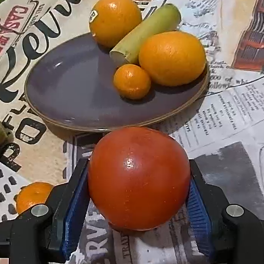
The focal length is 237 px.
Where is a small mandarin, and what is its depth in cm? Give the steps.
Location: (132, 81)
Edge pixels: (117, 69), (145, 95)
Span in the image = √((145 − 117)² + (95 − 69)²) = 38 px
True span ≈ 3.5 cm
Depth = focal length × true span ÷ span in the image = 237 × 3.5 ÷ 38 = 21.8 cm
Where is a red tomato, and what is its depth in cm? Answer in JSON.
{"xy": [138, 176], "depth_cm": 9.1}
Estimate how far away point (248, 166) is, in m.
0.163
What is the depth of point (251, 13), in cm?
28.3
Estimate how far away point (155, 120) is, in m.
0.181
